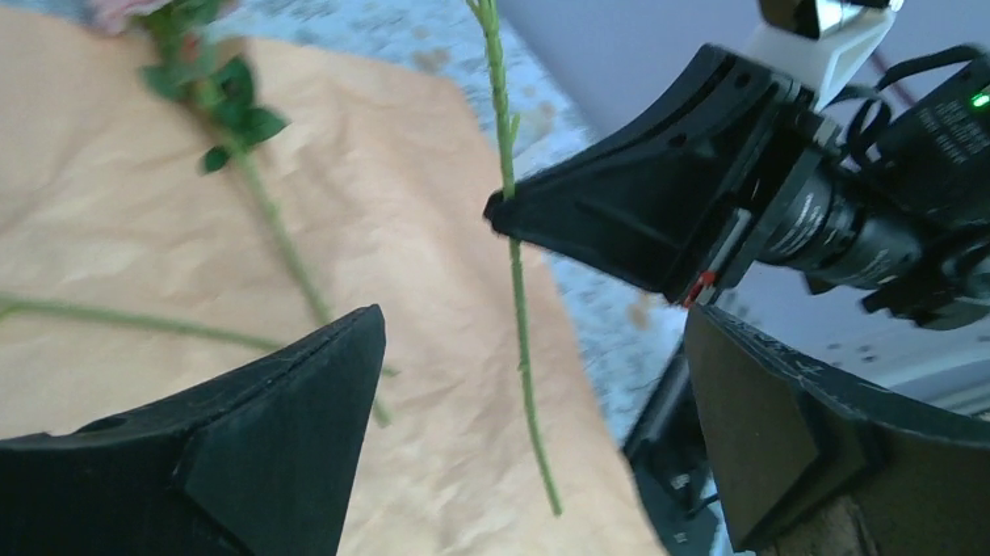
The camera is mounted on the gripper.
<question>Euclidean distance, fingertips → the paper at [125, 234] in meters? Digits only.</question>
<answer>0.346</answer>
